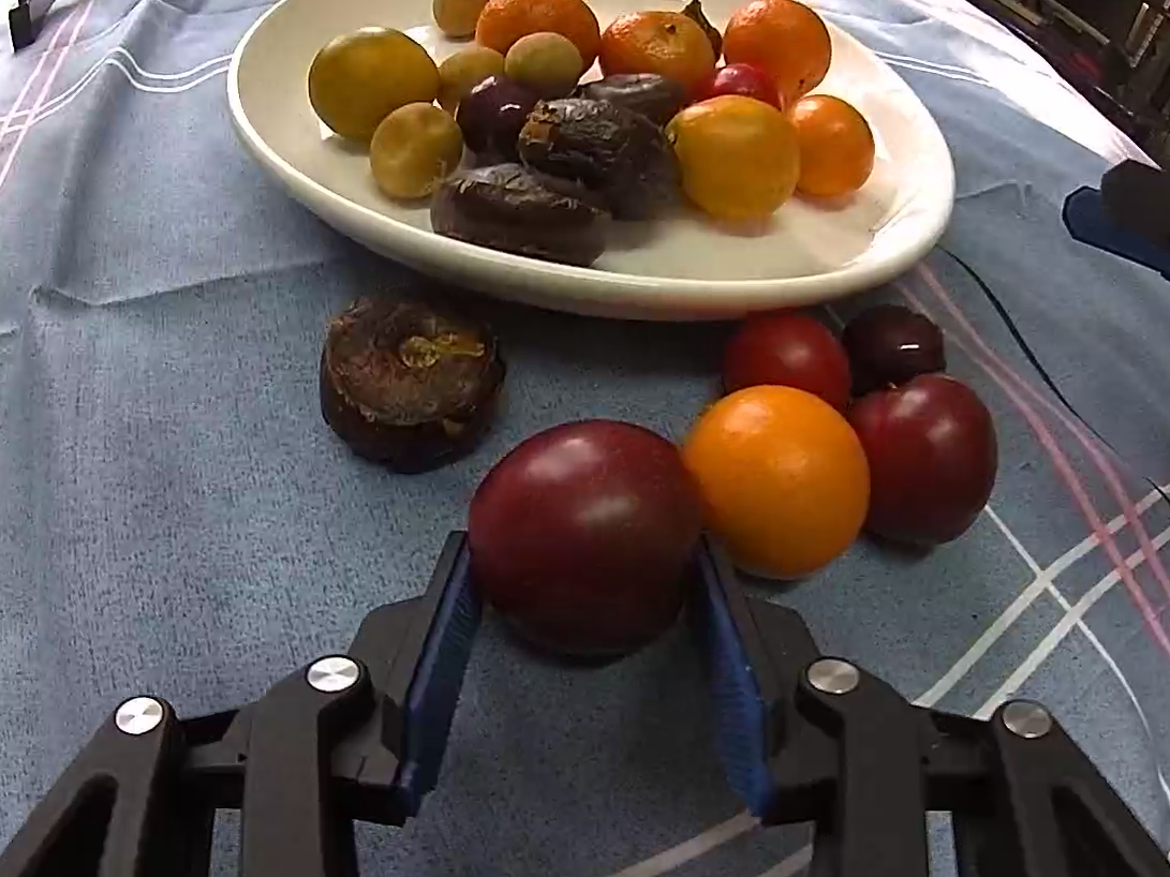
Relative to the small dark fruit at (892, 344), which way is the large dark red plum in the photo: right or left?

Left

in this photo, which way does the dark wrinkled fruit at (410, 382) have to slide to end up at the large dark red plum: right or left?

Right

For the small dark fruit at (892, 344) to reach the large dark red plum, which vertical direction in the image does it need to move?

Down

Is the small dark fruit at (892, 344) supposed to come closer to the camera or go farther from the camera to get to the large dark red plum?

Closer

